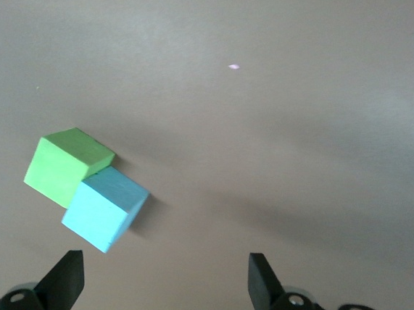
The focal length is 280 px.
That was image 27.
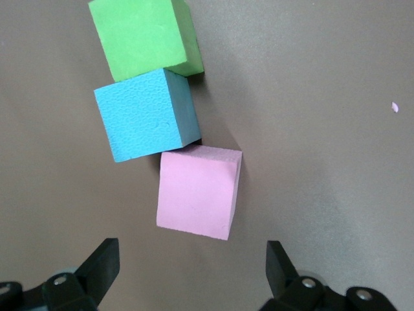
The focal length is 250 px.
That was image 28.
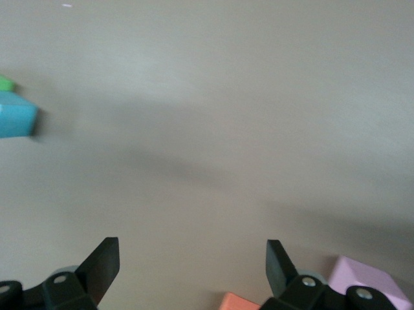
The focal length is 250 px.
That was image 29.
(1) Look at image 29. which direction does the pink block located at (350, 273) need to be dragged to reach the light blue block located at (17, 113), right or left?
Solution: Left
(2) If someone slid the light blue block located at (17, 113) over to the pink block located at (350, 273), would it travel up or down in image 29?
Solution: Down
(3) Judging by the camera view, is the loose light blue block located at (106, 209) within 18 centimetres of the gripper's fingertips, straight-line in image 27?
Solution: Yes
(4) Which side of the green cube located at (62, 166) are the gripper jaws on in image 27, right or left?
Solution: Right
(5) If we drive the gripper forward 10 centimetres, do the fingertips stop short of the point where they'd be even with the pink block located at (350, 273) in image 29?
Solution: Yes
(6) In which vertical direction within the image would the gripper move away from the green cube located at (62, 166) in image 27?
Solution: Down
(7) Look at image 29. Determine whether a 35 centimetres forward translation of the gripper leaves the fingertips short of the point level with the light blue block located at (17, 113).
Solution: No
